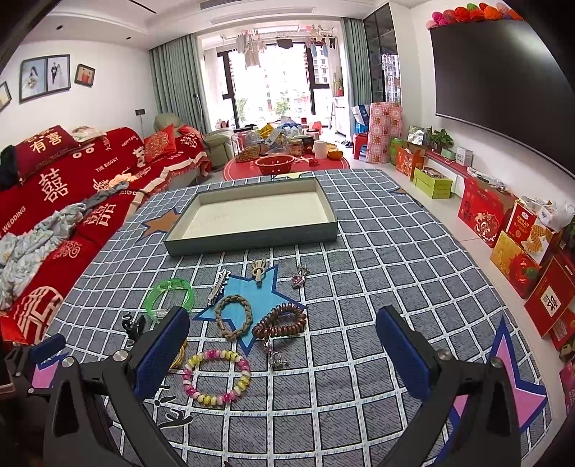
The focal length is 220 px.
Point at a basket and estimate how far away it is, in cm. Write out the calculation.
Position in the image: (276, 166)
Endpoints: (257, 166), (293, 162)
Size in the image = sqrt((293 - 257)^2 + (166 - 162)^2) = 36 px
True size: about 15.4 cm
Depth = focal length * true size / size in the image = 220 * 15.4 / 36 = 94.1 cm
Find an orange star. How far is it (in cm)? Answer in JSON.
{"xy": [162, 224], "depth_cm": 47.2}
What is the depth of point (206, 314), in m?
0.256
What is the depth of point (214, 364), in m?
0.201
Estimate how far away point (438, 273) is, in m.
0.259
